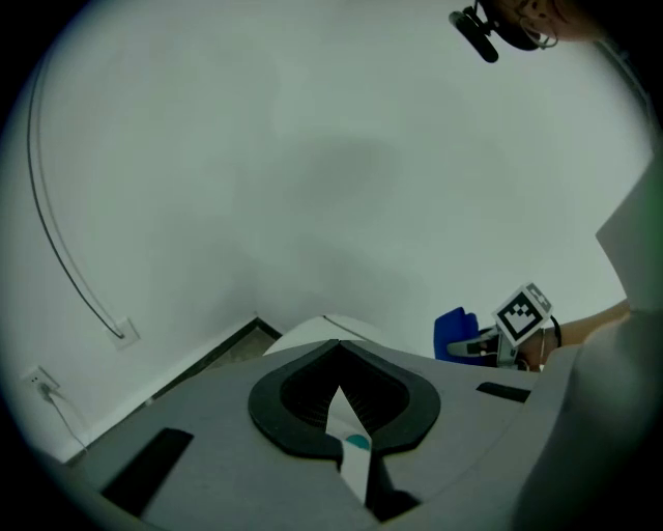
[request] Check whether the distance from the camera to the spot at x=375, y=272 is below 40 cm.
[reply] no
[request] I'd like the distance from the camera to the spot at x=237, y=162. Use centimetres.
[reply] 44.7 cm
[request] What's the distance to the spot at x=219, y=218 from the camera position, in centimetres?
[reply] 46.6 cm
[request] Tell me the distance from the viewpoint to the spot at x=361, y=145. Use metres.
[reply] 0.412 m
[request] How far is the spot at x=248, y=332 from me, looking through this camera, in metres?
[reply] 0.821 m
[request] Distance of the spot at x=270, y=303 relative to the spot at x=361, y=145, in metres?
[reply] 0.785 m
